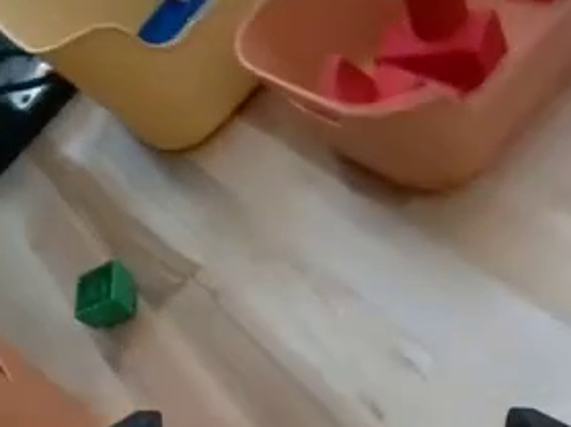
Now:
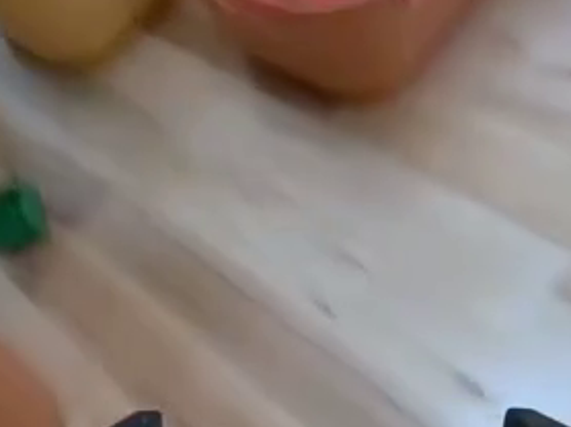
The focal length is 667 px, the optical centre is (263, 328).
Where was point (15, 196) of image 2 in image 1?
[107, 275]
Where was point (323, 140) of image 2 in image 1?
[393, 233]
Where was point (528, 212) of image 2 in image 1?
out of view
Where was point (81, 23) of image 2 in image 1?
[179, 115]
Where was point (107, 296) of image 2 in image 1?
[179, 377]
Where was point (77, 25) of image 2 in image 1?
[175, 117]
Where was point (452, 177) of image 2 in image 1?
[519, 279]
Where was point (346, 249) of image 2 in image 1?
[402, 349]
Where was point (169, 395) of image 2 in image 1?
out of view
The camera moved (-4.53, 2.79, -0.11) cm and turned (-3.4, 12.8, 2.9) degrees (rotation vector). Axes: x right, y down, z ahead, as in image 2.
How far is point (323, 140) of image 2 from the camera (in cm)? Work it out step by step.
In image 1: (393, 233)
Lens distortion: small
Without the rotation = (393, 233) rotated by (3.4, -12.8, -2.9) degrees = (237, 191)
Parallax in x = 237 - 323 = -86 px
Pixels from centre = 237 - 263 = -26 px
Depth = (focal length * move right - pixels from centre * move ahead) / parallax = (667 * (-4.53) - (-26) * (-0.11)) / (-86) = (-3021.51 - 2.86) / (-86) = -3024.37 / (-86) = 35.2 cm
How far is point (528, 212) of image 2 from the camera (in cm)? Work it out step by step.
In image 1: out of view, so can't triangulate
Estimated depth: about 29.6 cm
